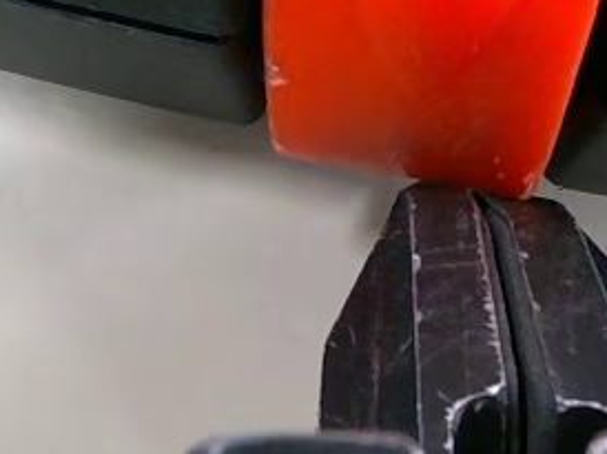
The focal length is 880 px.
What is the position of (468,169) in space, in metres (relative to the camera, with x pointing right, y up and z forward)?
(0.015, 0.005, 0.079)

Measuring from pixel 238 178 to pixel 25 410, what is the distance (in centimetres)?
3.6

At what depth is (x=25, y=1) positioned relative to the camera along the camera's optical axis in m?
0.079

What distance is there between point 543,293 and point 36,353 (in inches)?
2.44

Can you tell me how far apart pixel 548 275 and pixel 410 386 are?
1.8 cm

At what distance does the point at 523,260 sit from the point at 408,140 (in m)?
0.015

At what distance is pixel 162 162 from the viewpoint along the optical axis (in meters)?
0.113

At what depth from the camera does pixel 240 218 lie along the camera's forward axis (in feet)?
0.360

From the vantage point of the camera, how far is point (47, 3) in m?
0.079

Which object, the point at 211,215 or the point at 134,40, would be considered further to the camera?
the point at 211,215

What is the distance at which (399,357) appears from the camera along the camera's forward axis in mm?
64

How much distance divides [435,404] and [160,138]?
66 mm

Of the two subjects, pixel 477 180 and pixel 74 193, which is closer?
pixel 477 180

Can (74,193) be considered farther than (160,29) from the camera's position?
Yes

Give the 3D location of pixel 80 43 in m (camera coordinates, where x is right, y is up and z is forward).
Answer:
(-0.021, 0.018, 0.086)

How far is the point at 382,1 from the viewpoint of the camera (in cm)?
6.4

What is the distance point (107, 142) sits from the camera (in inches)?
4.51

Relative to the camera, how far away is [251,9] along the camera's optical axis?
74 mm

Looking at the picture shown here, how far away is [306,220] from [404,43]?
0.045 meters

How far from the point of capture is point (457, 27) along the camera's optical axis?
2.54 inches

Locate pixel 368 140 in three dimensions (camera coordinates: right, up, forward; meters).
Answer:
(0.006, 0.008, 0.079)
